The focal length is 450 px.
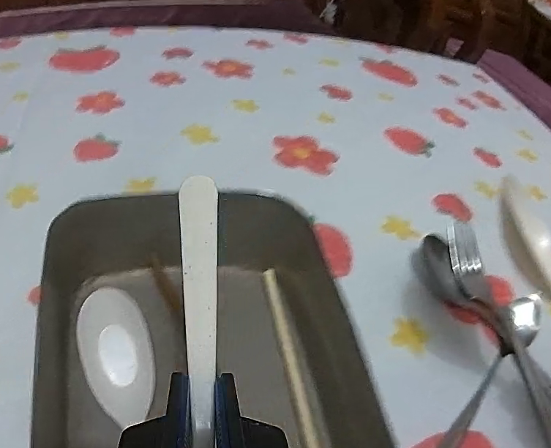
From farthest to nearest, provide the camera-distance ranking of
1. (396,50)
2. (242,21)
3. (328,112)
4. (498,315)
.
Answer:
(242,21), (396,50), (328,112), (498,315)

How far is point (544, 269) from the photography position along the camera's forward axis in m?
0.17

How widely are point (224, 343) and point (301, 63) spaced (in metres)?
0.41

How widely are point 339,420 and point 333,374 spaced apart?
0.068ft

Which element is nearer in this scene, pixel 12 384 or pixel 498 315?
pixel 12 384

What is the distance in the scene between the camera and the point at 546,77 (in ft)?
4.22

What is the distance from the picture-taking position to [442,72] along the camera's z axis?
63.5 cm

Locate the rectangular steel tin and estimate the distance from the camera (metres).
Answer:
(65,247), 0.193 metres

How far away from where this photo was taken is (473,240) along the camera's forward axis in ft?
0.98

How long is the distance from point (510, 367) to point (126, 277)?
0.24m

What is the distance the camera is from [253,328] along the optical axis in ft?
0.74

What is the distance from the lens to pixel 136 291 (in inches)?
8.92

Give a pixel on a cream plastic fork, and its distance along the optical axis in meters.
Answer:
(198, 320), 0.124 meters

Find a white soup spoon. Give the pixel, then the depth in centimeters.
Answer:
[116, 349], 18.2 centimeters

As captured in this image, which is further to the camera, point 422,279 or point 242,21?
point 242,21

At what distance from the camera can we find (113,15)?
91.4 centimetres

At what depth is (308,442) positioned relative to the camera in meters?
0.19

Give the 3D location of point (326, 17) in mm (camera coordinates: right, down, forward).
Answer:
(150, -544, 1097)

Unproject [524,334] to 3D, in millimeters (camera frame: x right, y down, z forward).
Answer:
(161, 64, 250)

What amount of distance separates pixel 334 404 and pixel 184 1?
1.10m
